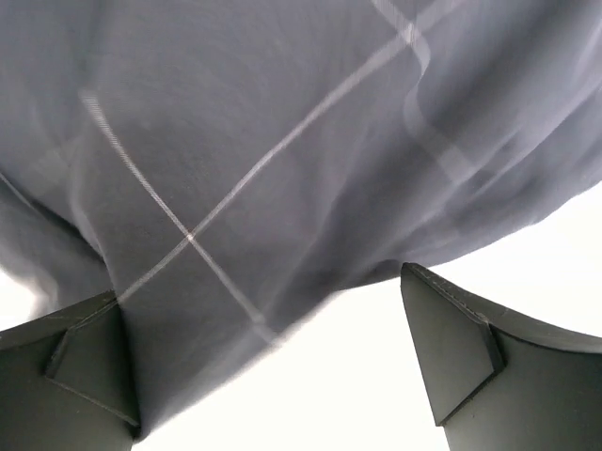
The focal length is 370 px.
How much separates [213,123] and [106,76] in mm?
31

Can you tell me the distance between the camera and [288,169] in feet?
0.395

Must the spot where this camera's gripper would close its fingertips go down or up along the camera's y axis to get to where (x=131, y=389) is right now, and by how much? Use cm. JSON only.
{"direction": "down", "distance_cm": 3.2}

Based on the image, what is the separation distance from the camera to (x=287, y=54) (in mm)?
108

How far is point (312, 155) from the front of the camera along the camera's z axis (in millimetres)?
123

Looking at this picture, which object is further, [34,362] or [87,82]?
[87,82]

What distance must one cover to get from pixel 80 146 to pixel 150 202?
26 millimetres

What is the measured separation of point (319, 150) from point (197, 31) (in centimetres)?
5.0

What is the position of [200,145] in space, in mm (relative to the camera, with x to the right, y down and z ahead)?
(-30, -25, 109)

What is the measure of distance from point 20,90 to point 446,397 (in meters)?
0.151

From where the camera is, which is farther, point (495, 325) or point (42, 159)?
point (42, 159)

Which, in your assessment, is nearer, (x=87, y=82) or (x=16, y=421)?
(x=16, y=421)

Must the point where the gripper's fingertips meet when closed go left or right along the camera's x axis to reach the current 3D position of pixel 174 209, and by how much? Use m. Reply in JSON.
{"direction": "left", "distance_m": 0.033}

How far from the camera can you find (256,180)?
11.7 centimetres

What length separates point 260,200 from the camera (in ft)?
0.391

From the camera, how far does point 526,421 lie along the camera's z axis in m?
0.069

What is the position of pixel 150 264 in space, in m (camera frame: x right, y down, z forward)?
(-0.047, 0.011, 0.115)

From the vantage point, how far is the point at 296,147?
119 millimetres

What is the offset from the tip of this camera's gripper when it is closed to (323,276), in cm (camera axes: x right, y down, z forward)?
(1.4, 0.2, -1.0)

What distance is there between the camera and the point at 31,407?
69mm

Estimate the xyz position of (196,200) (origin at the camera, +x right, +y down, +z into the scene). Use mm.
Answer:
(-33, -9, 113)

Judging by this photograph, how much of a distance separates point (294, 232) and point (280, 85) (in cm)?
4.8

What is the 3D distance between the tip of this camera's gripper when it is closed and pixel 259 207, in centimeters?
3.9

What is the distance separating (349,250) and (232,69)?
74 mm

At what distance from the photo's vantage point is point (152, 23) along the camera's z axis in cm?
10.0
